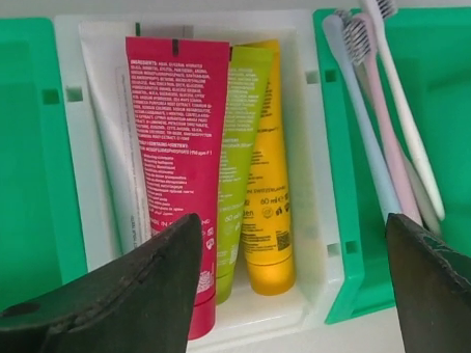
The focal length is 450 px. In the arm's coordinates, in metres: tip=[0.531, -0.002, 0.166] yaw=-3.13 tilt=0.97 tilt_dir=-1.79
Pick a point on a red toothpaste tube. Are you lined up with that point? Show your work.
Red toothpaste tube: pixel (178, 68)
Going straight down, the gripper lands at: (240, 213)
Gap right in the image ~ -0.035 m
Gap up in the image ~ 0.065 m
Image right, in the arm's axes = (cos(yaw), sin(yaw)) = (cos(-3.13), sin(-3.13)) = (-1.000, -0.012)
Image up, in the arm's axes = (-sin(yaw), cos(yaw)) = (0.012, -1.000)
Move = gap right * image right + gap up * image up = -0.035 * (-1.000, -0.012) + 0.065 * (0.012, -1.000) = (0.036, -0.065) m
New position = tip + move = (0.531, -0.002) + (0.036, -0.065) = (0.567, -0.067) m
Length of the move = sqrt(0.036**2 + (-0.065)**2) = 0.074 m
Lined up (within 0.02 m)? 0.074 >= 0.02, so no
